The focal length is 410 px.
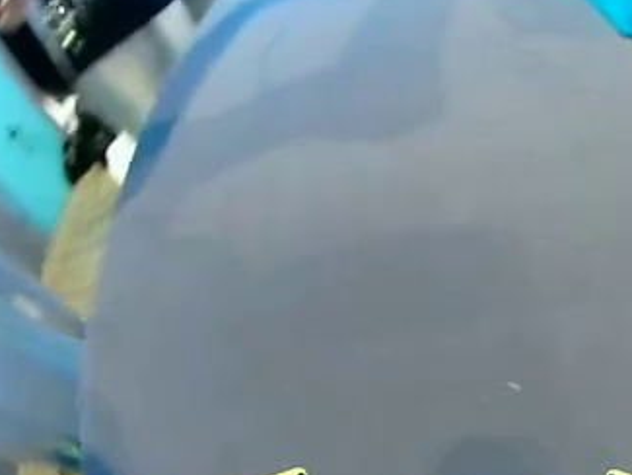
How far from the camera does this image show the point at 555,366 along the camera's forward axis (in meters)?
0.208

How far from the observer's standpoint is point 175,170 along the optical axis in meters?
0.464

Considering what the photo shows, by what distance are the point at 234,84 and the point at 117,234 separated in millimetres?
235

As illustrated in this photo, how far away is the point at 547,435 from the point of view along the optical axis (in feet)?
0.621

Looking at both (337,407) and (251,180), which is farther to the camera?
(251,180)

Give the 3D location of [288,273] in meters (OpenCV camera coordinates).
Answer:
(-0.021, 0.027, 0.321)

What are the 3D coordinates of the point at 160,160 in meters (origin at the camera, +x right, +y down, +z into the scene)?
(-0.203, -0.103, 0.493)

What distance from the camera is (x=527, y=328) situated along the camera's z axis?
22.8 centimetres

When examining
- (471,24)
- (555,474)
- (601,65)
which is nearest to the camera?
(555,474)

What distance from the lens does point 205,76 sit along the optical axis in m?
0.580

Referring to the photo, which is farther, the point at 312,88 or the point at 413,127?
the point at 312,88

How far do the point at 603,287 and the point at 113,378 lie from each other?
16.59 inches

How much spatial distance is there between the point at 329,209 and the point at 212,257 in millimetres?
113

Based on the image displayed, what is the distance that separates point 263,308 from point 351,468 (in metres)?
0.136

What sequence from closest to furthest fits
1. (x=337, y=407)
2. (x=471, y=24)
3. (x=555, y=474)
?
1. (x=555, y=474)
2. (x=337, y=407)
3. (x=471, y=24)

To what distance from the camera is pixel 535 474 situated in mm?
180

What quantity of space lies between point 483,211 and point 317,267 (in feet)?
0.429

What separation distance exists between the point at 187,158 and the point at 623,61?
0.498 metres

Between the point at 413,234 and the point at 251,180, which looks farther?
the point at 251,180

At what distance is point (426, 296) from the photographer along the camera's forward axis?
266 millimetres

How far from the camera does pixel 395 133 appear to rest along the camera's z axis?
1.186ft

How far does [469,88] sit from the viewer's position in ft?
1.203

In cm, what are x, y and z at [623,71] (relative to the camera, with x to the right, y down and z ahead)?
(29.8, -20.2, 32.5)
